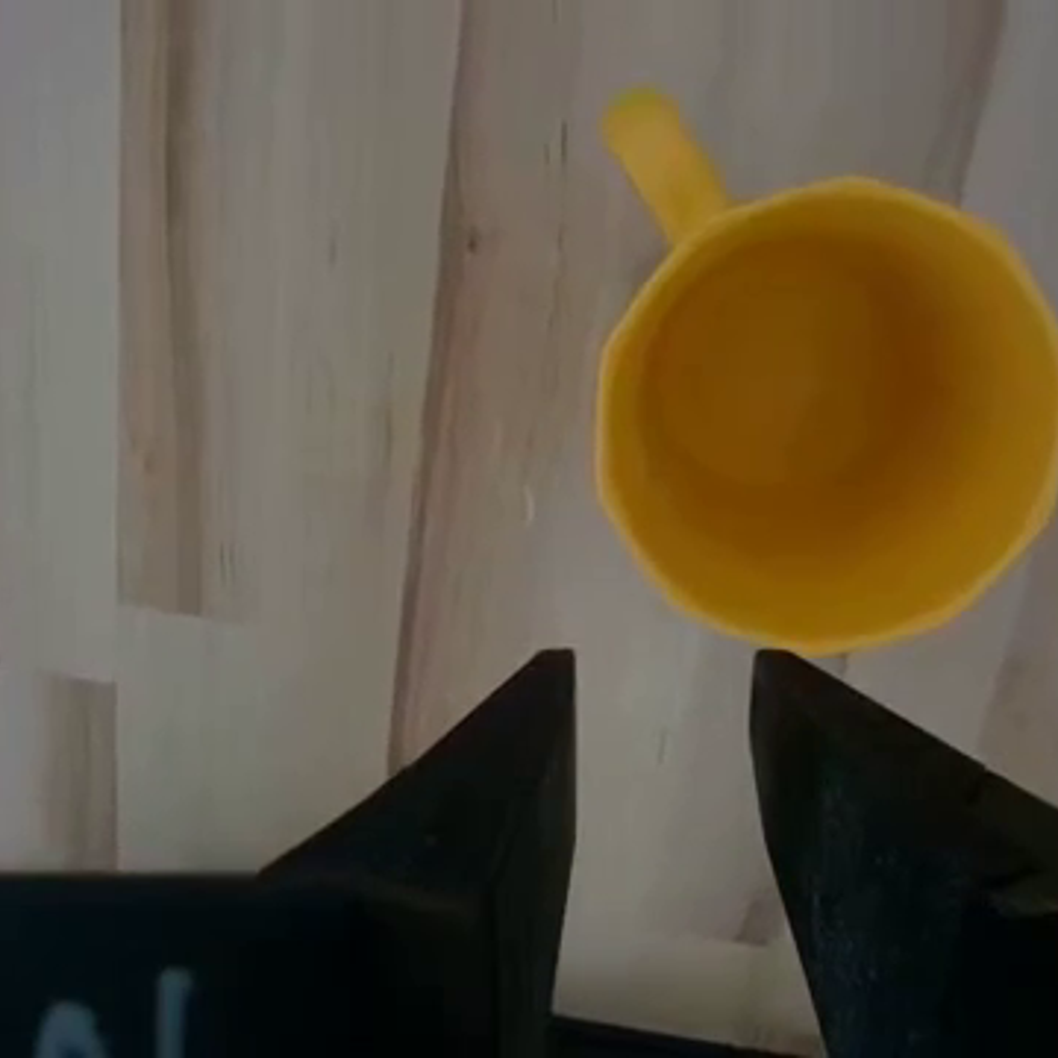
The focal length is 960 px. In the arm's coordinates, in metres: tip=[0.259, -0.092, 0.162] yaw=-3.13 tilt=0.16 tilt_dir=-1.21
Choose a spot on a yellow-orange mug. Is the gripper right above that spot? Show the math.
Yellow-orange mug: pixel (836, 383)
Where the gripper would land: (667, 556)
Offset right in the image ≈ 0.047 m
Offset up in the image ≈ 0.030 m
Image right, in the arm's axes = (cos(yaw), sin(yaw)) = (cos(-3.13), sin(-3.13)) = (-1.000, -0.012)
Image up, in the arm's axes = (-sin(yaw), cos(yaw)) = (0.012, -1.000)
Move = offset right · image right + offset up · image up = 0.047 · (-1.000, -0.012) + 0.030 · (0.012, -1.000) = (-0.047, -0.031) m
Target = tip + move = (0.259, -0.092) + (-0.047, -0.031) = (0.212, -0.123) m
Distance to move = √((-0.047)² + (-0.031)²) = 0.056 m
Lined up (within 0.02 m)? 0.056 ≥ 0.02, so no
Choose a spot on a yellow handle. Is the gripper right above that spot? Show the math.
Yellow handle: pixel (648, 136)
Where the gripper would land: (667, 556)
Offset right in the image ≈ -0.005 m
Offset up in the image ≈ 0.080 m
Image right, in the arm's axes = (cos(yaw), sin(yaw)) = (cos(-3.13), sin(-3.13)) = (-1.000, -0.012)
Image up, in the arm's axes = (-sin(yaw), cos(yaw)) = (0.012, -1.000)
Move = offset right · image right + offset up · image up = -0.005 · (-1.000, -0.012) + 0.080 · (0.012, -1.000) = (0.006, -0.080) m
Target = tip + move = (0.259, -0.092) + (0.006, -0.080) = (0.265, -0.172) m
Distance to move = √(0.006² + (-0.080)²) = 0.080 m
Lined up (within 0.02 m)? 0.080 ≥ 0.02, so no
